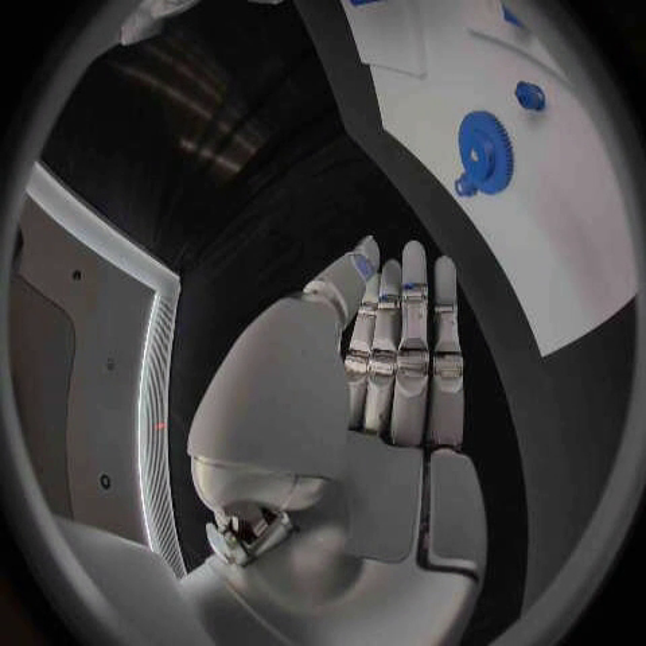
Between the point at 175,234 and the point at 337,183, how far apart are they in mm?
1278

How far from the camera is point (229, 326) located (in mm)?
1016

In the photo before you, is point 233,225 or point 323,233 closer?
point 323,233

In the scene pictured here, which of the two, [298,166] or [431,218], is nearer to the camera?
[431,218]

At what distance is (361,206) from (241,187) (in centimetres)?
86.7

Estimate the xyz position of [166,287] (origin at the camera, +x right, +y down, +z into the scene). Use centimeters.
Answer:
(-136.0, -24.3, 120.1)

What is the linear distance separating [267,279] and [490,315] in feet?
3.193

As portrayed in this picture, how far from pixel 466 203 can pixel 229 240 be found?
1.405m

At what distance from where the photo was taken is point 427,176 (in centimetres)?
22.3

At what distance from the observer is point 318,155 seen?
3.423 feet

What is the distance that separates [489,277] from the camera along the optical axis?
173 millimetres

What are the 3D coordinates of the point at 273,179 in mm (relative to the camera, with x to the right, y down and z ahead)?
(-370, -819, 1130)

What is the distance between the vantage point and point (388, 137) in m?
0.278

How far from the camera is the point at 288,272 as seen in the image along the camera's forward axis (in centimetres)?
92.6

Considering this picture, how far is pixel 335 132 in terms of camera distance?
38.60 inches

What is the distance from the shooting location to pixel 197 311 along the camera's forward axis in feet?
3.883

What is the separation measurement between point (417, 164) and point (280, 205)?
1.016 m

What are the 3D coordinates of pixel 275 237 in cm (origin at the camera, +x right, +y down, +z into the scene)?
(-29.8, -40.3, 101.4)

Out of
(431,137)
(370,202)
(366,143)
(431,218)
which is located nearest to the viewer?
(431,137)

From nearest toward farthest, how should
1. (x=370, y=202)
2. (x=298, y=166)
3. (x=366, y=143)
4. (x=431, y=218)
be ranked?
1. (x=431, y=218)
2. (x=366, y=143)
3. (x=370, y=202)
4. (x=298, y=166)

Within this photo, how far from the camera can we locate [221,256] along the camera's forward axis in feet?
3.907

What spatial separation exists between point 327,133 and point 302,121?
189 mm
